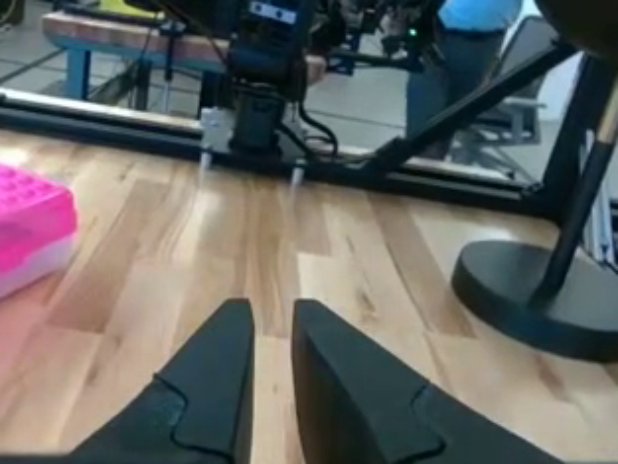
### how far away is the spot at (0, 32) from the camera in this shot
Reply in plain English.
Along the camera's viewing axis, the spot at (0, 32) is 490.9 cm out.

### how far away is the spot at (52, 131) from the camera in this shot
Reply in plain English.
Along the camera's viewing axis, the spot at (52, 131) is 71.9 cm out.

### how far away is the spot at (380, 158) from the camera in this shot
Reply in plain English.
Along the camera's viewing axis, the spot at (380, 158) is 76.2 cm out.

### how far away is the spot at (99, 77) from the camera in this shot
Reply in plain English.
Along the camera's viewing axis, the spot at (99, 77) is 201.6 cm out.

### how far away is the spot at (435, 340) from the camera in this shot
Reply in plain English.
Along the camera's viewing axis, the spot at (435, 340) is 48.4 cm out.

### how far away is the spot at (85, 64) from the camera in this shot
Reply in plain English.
Along the camera's viewing axis, the spot at (85, 64) is 168.9 cm out.

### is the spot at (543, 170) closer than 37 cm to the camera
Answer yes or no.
no

